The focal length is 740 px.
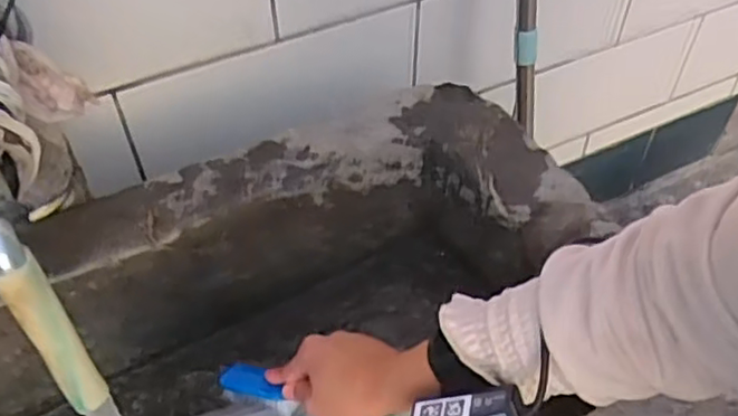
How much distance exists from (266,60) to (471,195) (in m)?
0.307

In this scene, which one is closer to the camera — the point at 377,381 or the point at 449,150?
the point at 377,381

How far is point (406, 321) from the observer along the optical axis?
84.3 centimetres

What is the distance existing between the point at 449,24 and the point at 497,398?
0.699m

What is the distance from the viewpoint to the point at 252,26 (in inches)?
34.54

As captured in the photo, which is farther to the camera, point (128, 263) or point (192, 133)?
point (192, 133)

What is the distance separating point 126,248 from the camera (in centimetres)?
71.3

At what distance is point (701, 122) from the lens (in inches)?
61.98

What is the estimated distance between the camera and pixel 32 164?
436mm

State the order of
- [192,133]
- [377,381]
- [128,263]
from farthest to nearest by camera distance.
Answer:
1. [192,133]
2. [128,263]
3. [377,381]

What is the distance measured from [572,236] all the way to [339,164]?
25.0 cm

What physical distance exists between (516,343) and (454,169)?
0.379 m

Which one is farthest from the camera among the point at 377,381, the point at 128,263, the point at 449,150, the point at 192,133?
the point at 192,133

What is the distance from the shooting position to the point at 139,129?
2.946ft

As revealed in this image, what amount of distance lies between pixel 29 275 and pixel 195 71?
1.692 ft

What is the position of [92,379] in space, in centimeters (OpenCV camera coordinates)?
(-16.4, 10.3, 44.8)

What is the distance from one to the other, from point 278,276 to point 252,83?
25.0 cm

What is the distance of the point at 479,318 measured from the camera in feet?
1.504

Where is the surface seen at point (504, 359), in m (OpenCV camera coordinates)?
(0.083, 0.092, 0.437)

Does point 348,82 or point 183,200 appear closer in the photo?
point 183,200

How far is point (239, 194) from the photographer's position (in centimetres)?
74.9

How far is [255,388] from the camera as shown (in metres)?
0.607

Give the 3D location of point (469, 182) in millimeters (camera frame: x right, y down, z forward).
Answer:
(108, -25, 779)
